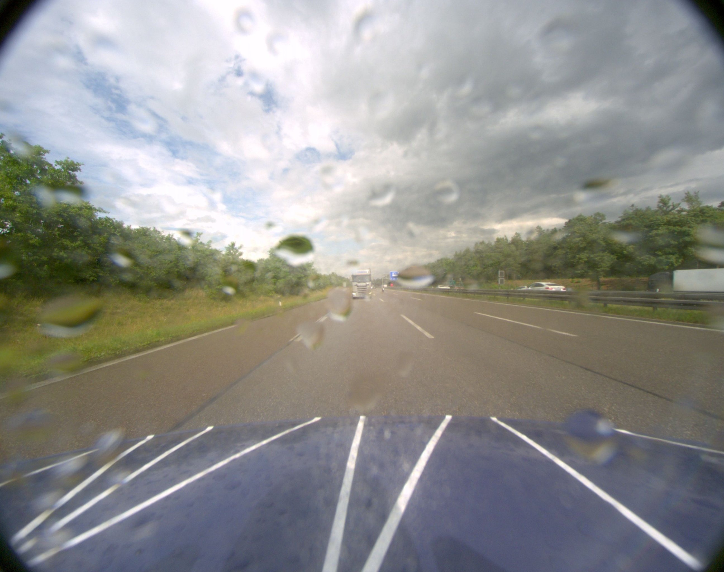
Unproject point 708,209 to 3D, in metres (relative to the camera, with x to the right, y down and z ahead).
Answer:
(52.25, -12.07, 38.49)

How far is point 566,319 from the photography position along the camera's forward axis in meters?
10.6

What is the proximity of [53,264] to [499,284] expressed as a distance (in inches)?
3494

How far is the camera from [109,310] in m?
12.9

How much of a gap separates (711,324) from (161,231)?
29644mm

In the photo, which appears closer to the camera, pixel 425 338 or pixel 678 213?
pixel 425 338

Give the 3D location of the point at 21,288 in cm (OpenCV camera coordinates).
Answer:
(-1379, -3, 1026)

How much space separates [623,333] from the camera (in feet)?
24.5

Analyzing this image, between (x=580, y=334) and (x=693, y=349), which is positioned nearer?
(x=693, y=349)

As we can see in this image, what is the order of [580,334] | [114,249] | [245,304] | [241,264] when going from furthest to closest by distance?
[241,264]
[245,304]
[114,249]
[580,334]

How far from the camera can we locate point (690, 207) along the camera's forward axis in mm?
43358

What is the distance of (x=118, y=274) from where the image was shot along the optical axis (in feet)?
49.3

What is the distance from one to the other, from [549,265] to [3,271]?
97352mm

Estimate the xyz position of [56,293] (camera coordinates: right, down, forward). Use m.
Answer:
(-13.90, 0.22, 11.52)

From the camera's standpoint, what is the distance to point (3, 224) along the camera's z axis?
34.3 feet

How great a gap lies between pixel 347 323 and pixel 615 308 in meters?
12.4

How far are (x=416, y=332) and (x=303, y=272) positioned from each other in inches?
1510

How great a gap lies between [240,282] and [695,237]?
62.2 m

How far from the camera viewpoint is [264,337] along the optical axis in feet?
28.8

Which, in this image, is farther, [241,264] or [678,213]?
[678,213]

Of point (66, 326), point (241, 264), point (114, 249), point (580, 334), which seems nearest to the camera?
point (580, 334)

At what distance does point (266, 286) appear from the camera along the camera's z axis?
3282 centimetres

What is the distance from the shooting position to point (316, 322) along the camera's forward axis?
470 inches
